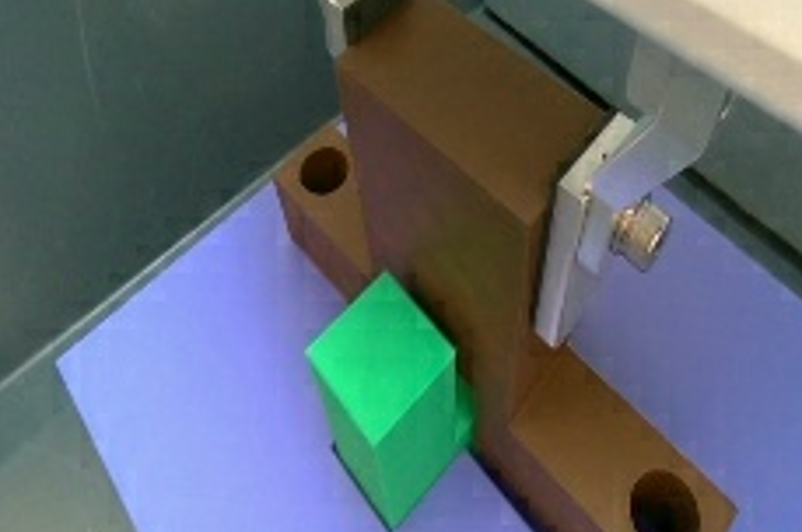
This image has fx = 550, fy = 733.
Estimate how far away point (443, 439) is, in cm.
17.6
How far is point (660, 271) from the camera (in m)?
0.226
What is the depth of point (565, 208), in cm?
11.0
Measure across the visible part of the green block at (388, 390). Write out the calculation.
Actual size ~ 5.5 cm
Edge pixels: (338, 315), (441, 469)
Size in the image = sqrt((441 - 338)**2 + (469 - 315)**2) = 185 px
